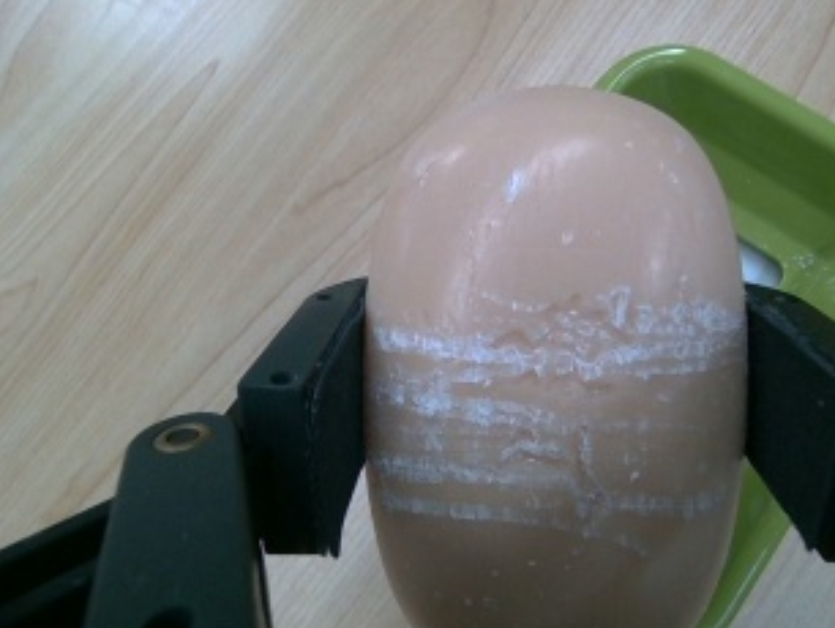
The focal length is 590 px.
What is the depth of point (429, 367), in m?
0.075
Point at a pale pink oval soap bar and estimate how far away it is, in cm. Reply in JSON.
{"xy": [555, 367], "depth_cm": 7.2}
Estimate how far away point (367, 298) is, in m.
0.085
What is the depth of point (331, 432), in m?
0.073
